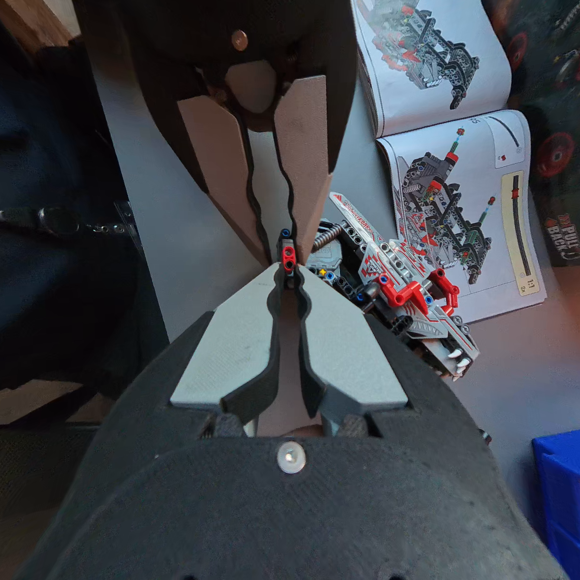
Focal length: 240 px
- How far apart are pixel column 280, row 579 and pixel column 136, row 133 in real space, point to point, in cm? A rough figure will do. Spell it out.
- twenty-nine centimetres
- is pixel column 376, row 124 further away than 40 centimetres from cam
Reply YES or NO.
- NO
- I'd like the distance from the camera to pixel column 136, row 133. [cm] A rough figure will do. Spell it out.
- twenty-two centimetres
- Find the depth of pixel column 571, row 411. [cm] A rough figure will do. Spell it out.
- twenty-four centimetres
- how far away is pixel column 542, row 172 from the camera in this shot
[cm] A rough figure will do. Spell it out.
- twenty-two centimetres
